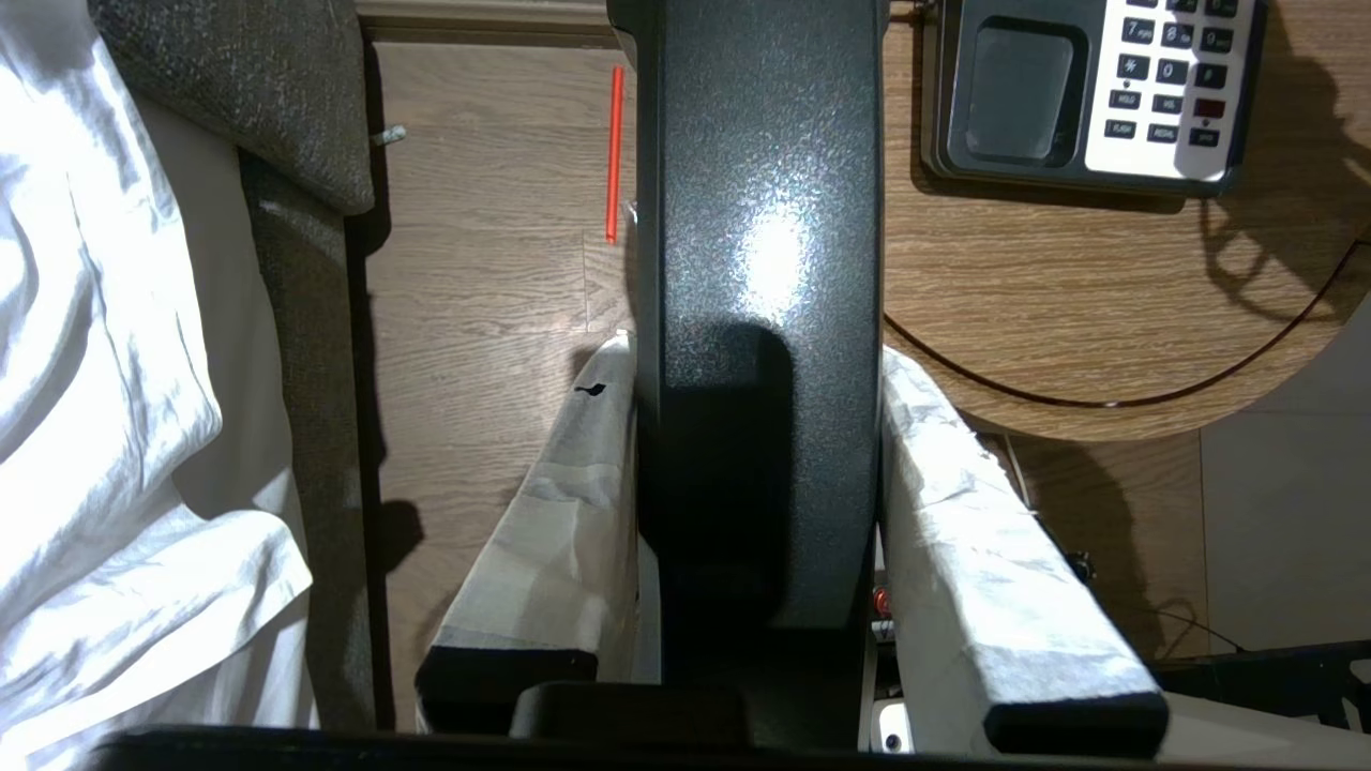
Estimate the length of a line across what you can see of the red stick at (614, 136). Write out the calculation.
Real size ≈ 24.0 cm
Edge pixels: (610, 243), (618, 67)
Size in pixels = √((618 - 610)² + (243 - 67)²) = 176 px
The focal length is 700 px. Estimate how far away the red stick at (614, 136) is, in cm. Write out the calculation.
Depth = focal length × real size / size in pixels = 700 × 24.0 / 176 = 95.5 cm
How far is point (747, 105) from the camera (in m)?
0.112
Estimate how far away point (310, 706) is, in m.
0.550
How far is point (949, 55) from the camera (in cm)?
32.0
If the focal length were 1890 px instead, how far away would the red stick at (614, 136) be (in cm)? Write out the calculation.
Depth = focal length × real size / size in pixels = 1890 × 24.0 / 176 = 257.7 cm
